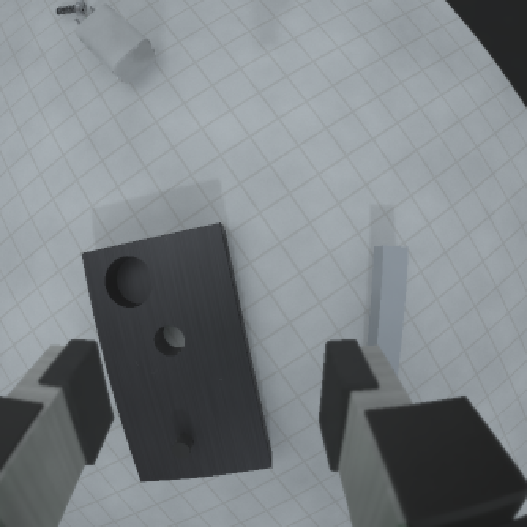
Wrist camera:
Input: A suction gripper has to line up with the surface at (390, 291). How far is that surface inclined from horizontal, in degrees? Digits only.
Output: 1
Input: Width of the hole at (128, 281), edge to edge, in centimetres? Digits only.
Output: 2.8
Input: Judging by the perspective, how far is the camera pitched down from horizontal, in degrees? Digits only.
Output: 89
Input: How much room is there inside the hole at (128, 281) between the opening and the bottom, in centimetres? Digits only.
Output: 1.8
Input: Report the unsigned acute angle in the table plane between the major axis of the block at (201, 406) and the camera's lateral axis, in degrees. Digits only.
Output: 78
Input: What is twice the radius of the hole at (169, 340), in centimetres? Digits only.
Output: 1.7
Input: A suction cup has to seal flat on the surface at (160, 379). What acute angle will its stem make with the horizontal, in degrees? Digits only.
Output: 90
